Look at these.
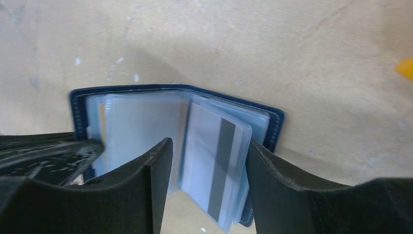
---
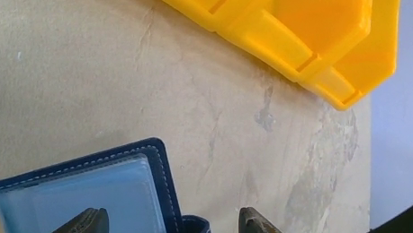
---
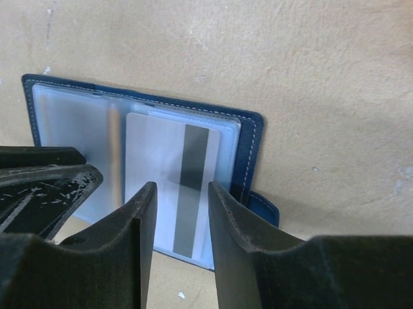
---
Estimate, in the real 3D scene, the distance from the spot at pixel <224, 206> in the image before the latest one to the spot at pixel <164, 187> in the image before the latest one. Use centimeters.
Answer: 13.4 cm.
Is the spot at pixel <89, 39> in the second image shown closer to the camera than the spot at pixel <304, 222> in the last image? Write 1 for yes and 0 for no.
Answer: 0
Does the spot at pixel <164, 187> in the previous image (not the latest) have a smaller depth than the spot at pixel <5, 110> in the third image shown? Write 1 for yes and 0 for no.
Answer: 1
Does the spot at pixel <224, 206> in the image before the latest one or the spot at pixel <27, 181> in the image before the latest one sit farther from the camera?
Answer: The spot at pixel <224, 206> in the image before the latest one.
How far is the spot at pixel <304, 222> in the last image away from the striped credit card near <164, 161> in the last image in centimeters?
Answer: 8.2 cm.
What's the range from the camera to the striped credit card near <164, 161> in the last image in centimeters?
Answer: 16.1 cm.
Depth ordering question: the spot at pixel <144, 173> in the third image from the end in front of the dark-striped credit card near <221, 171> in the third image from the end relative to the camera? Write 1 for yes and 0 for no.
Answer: 1
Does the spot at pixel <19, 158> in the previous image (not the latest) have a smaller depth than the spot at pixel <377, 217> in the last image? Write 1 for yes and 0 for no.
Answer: 0
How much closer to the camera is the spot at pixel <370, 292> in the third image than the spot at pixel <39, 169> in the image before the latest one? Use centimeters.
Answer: 13.8 cm.
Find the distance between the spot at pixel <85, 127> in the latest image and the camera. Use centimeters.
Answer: 17.4 cm.
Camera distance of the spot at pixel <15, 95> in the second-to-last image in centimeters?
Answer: 16.7 cm.
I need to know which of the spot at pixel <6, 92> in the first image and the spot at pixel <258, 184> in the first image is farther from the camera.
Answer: The spot at pixel <6, 92> in the first image.
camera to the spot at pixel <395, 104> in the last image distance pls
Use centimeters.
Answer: 11.7 cm.
